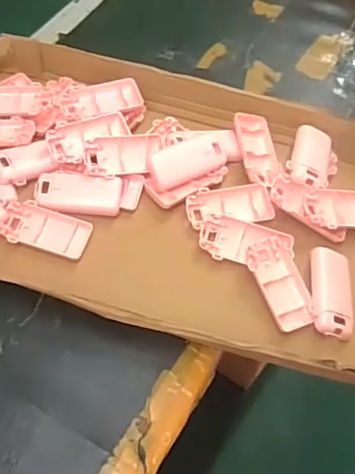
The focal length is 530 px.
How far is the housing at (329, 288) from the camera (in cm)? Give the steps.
Opposite edges: (329, 248), (333, 336)
Actual span ≈ 8.8 cm
Span in the image = √((333 - 329)² + (336 - 248)²) = 88 px
Distance from the camera = focal length × actual span / span in the image = 530 × 8.8 / 88 = 53.0 cm
